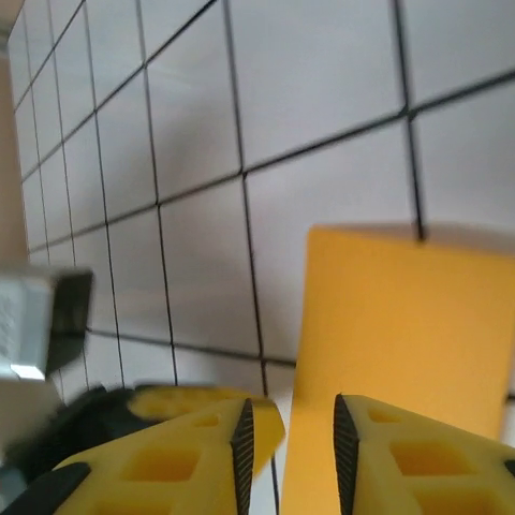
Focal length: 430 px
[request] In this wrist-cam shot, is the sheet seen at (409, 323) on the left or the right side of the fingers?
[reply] Right, that's it.
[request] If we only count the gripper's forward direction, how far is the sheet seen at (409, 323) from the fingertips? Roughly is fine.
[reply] About 7 cm, forward only.
